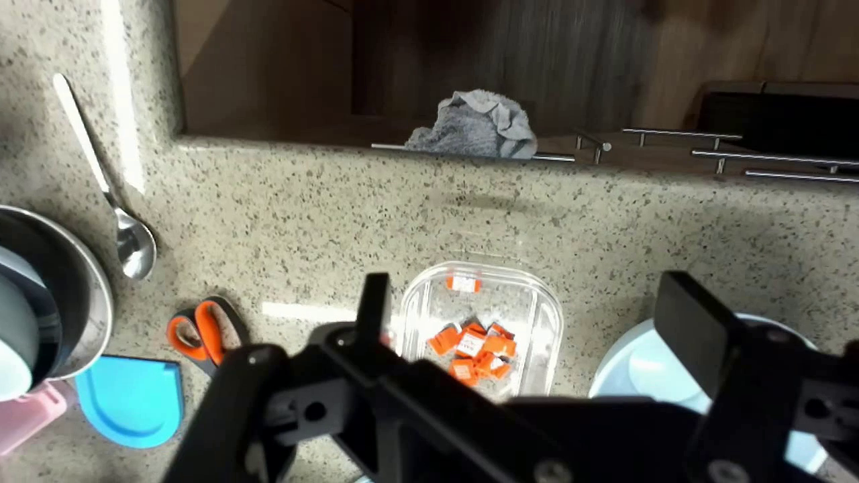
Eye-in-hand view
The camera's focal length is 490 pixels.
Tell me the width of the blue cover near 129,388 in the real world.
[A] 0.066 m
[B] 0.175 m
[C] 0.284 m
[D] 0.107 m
[D] 0.107 m
